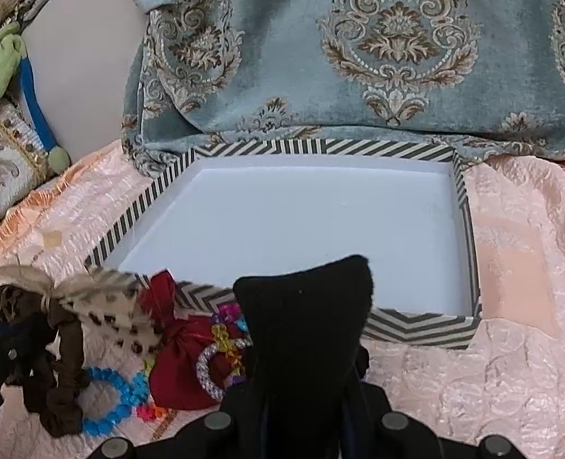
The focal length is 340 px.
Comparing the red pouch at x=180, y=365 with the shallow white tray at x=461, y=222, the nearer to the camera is the red pouch.
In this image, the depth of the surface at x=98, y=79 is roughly 0.630 m.
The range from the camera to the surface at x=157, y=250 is 0.333 m.
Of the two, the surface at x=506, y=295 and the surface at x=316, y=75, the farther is the surface at x=316, y=75.
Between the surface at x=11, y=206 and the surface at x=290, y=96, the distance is 0.707 m.
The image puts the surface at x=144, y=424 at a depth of 0.182 m.
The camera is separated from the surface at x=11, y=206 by 0.636 m.
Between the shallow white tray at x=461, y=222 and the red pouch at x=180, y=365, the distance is 0.245 m.
